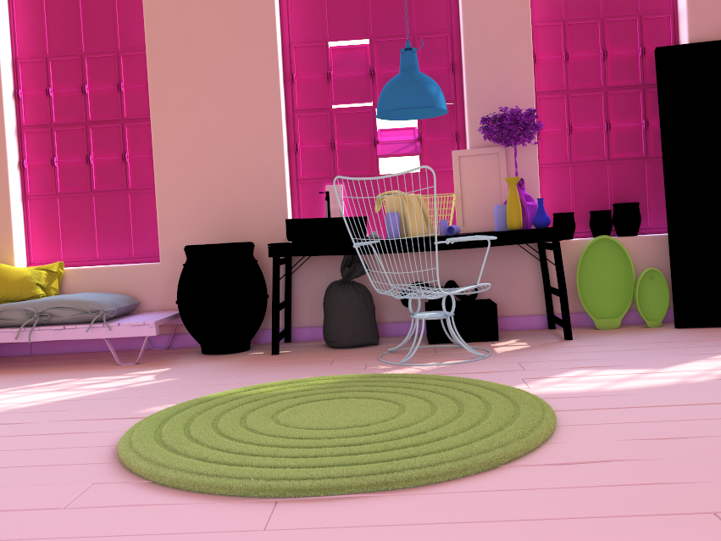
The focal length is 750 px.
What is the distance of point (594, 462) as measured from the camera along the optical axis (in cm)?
266

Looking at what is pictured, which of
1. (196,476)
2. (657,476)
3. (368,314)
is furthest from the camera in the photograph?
(368,314)

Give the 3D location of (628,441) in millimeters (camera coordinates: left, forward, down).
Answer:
(-1023, 2873, 652)

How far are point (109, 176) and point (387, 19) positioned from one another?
271cm

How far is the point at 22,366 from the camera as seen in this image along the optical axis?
18.7 ft

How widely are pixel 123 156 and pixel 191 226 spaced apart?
90 cm

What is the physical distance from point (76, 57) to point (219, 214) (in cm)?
186

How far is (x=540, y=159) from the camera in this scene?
6226 millimetres

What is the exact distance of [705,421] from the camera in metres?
3.09

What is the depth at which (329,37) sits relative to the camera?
20.6 ft

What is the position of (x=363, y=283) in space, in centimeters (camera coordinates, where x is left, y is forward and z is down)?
(-3, 616, 11)

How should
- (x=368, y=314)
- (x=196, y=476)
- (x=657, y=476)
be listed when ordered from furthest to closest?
(x=368, y=314), (x=196, y=476), (x=657, y=476)

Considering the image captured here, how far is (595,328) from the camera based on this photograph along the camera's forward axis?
591 cm

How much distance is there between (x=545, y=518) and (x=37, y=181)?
5.63 metres

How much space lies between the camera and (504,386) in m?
3.73

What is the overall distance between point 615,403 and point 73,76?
5199 millimetres

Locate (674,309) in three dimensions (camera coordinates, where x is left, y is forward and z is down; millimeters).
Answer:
(-2377, 5667, 291)

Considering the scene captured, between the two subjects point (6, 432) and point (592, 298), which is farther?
point (592, 298)

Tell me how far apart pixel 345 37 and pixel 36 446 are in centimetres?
421

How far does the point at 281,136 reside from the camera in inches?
241

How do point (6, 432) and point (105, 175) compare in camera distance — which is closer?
point (6, 432)

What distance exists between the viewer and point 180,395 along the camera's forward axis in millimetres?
4254

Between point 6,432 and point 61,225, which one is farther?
point 61,225
